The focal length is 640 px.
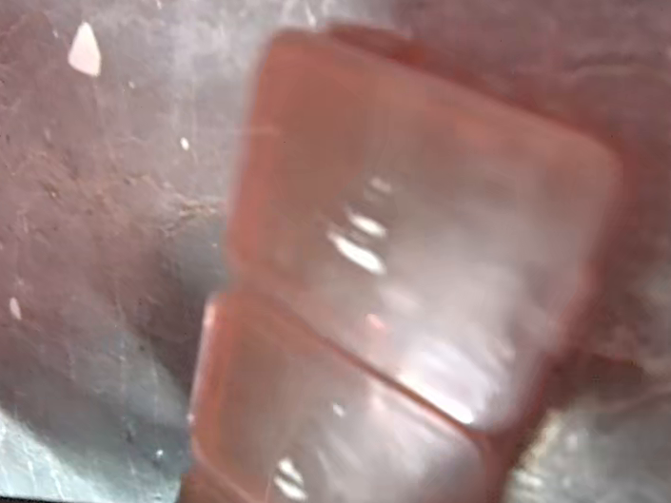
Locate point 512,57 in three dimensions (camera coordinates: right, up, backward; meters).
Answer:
(0.021, 0.021, -0.078)

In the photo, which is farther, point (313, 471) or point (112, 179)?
point (112, 179)

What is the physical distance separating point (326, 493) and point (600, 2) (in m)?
0.064

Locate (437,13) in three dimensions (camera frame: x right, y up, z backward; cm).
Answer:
(1.3, 2.7, -8.2)

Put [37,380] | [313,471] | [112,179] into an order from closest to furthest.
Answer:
[313,471] → [112,179] → [37,380]

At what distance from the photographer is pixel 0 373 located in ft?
0.525

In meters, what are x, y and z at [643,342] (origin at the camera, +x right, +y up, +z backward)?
(0.036, -0.010, -0.076)

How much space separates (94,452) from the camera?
14.4cm

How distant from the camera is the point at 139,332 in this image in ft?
0.416

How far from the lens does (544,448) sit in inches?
3.34

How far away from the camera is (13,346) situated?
6.08 inches

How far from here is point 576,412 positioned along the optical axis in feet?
0.268

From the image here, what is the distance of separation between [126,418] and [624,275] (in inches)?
4.06

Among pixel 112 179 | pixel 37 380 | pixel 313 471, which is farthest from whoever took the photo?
pixel 37 380

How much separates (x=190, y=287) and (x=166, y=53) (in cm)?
3.8

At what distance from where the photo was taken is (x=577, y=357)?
8.1cm

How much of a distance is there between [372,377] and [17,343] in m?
0.110

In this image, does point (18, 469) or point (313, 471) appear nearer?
point (313, 471)

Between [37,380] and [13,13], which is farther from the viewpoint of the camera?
[37,380]

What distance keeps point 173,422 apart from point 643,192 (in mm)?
94

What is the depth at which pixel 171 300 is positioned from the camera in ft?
0.393

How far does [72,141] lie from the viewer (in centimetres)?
12.6

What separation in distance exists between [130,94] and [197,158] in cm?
1.8
